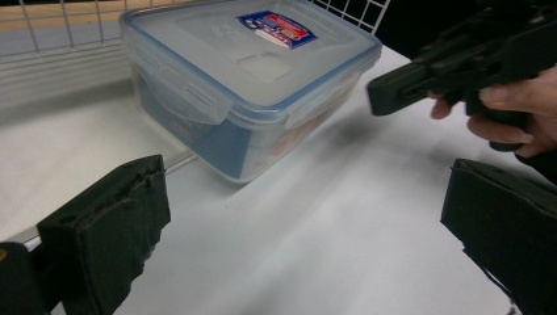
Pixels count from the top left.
Of the surface at column 407, row 92 and the surface at column 266, row 84, which one is farther from the camera?
The surface at column 407, row 92
Of the red-and-blue label at column 279, row 28 and the surface at column 171, row 282, which one is farther from the camera?
The red-and-blue label at column 279, row 28
Of the surface at column 105, row 89 and the surface at column 192, row 49, which one is farther from the camera?
The surface at column 105, row 89
